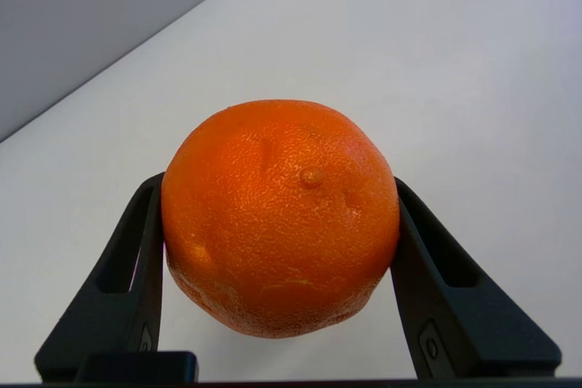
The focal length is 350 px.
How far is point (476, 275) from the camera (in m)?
0.080
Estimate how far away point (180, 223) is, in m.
0.090
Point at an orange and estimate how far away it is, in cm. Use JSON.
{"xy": [280, 202], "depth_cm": 8.1}
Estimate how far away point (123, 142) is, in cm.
24.1
